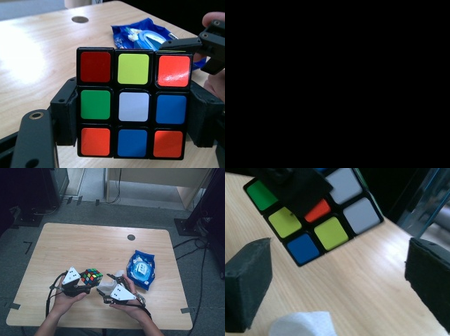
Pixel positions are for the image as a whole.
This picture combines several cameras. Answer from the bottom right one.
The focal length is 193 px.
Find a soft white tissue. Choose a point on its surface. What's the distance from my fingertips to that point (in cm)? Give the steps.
Where the fingertips would meet: at (338, 249), depth ≈ 11.2 cm
Soft white tissue: at (302, 328), depth ≈ 17.1 cm
Ahead = object depth - fingertip depth = 17.1 - 11.2 = 5.9 cm
Right of the fingertips ≈ -2.8 cm
Down from the fingertips ≈ 7.5 cm
Total distance = √(ahead² + right² + down²) = √(5.9² + (-2.8)² + 7.5²) = 9.9 cm
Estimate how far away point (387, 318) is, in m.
0.22
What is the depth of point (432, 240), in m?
2.81
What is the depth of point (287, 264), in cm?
23.8
